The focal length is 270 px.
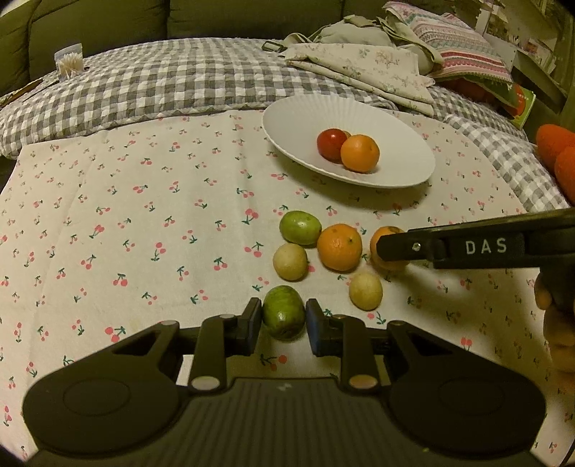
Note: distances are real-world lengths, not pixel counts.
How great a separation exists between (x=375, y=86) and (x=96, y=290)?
20.45 inches

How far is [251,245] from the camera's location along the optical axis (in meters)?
0.221

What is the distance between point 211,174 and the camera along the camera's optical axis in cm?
27.0

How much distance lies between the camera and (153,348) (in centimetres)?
7.3

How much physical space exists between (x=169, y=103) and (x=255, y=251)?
0.932ft

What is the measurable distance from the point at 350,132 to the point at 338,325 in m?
0.310

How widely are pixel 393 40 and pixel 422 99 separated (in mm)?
307

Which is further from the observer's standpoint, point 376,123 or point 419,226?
point 376,123

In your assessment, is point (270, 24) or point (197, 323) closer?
point (197, 323)

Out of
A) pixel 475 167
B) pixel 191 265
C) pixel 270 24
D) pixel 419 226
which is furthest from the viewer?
pixel 270 24

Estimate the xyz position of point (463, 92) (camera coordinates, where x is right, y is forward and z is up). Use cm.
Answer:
(51.3, 54.9, 42.8)

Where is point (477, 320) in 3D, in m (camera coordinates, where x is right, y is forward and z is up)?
(0.177, 0.190, -0.072)

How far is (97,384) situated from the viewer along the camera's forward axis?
0.159 ft

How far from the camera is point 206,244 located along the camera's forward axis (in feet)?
0.706

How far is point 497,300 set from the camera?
205mm

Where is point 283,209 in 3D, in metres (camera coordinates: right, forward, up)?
(-0.001, 0.252, 0.031)

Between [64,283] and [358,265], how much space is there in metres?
0.259

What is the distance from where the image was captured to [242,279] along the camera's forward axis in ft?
0.656

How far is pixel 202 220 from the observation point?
0.231 meters

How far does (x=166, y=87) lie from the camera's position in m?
0.331

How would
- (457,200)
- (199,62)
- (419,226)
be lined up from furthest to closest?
(199,62), (457,200), (419,226)

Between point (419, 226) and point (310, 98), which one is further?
point (310, 98)

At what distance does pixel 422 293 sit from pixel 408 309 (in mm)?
24
